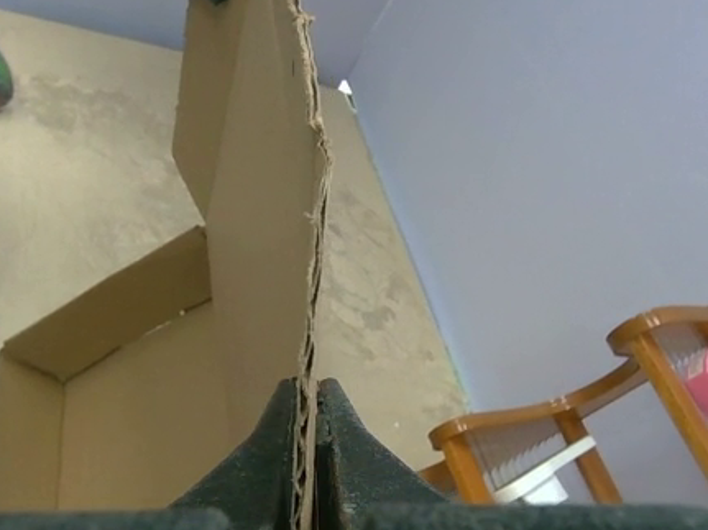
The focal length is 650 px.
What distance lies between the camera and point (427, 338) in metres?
0.728

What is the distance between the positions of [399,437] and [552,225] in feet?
0.838

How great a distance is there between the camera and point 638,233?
0.572 m

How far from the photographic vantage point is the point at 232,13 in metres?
0.330

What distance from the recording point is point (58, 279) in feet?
1.794

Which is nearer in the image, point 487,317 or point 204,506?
point 204,506

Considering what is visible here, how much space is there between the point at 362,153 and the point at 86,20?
38.2cm

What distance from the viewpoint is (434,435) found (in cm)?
44.1

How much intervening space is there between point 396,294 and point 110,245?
321 mm

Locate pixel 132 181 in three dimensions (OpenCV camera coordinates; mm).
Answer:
(-228, -86, 659)

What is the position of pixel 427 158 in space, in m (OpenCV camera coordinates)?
(0.090, -0.130, 0.818)

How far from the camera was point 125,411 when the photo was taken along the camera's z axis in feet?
1.406

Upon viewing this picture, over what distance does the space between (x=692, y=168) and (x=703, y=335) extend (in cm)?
19.2

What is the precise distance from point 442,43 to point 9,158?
1.684 ft

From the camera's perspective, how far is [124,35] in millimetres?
818

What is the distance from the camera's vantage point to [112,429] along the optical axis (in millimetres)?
422

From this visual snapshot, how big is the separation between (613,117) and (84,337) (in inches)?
19.29

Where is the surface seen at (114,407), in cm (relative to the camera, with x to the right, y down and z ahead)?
(-16.8, 10.0, 43.4)

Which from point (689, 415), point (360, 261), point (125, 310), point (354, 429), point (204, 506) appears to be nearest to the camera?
point (204, 506)

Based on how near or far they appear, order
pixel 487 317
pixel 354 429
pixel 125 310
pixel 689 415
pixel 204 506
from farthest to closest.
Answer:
pixel 487 317
pixel 125 310
pixel 689 415
pixel 354 429
pixel 204 506

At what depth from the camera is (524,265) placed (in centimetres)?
67.1

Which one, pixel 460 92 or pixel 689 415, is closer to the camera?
pixel 689 415

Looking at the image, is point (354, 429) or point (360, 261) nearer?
point (354, 429)
